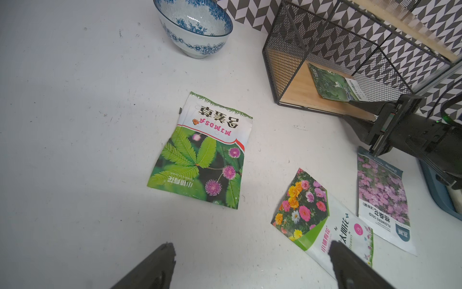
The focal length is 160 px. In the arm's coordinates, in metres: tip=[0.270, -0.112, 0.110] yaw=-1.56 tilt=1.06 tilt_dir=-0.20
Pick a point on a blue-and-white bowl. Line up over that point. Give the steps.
Blue-and-white bowl: pixel (196, 22)
Spot straight below the gripper: (207, 249)
Offset right in the image ≈ -0.065 m
Offset up in the image ≈ 0.340 m
Image right, in the arm's axes = (cos(yaw), sin(yaw)) = (cos(-1.56), sin(-1.56)) = (0.011, -1.000)
Image up, in the arm's axes = (-sin(yaw), cos(yaw)) = (1.000, 0.011)
Move = offset right × image right + offset up × image up = -0.065 × (0.011, -1.000) + 0.340 × (1.000, 0.011) = (0.339, 0.069) m
Goal = tip + move = (0.270, -0.112) + (0.339, 0.069) = (0.609, -0.043) m
Length of the move = √(0.339² + 0.069²) = 0.346 m
Lined up before moving (within 0.02 m)? 0.346 ≥ 0.02, so no
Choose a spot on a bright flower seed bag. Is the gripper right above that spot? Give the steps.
Bright flower seed bag: pixel (198, 167)
Spot straight below the gripper: (207, 249)
Offset right in the image ≈ -0.022 m
Offset up in the image ≈ 0.083 m
Image right, in the arm's axes = (cos(yaw), sin(yaw)) = (cos(-1.56), sin(-1.56)) = (0.011, -1.000)
Image up, in the arm's axes = (-sin(yaw), cos(yaw)) = (1.000, 0.011)
Move = offset right × image right + offset up × image up = -0.022 × (0.011, -1.000) + 0.083 × (1.000, 0.011) = (0.083, 0.023) m
Goal = tip + move = (0.270, -0.112) + (0.083, 0.023) = (0.353, -0.089) m
Length of the move = √(0.083² + 0.023²) = 0.086 m
Lined up (within 0.02 m)? 0.086 ≥ 0.02, so no
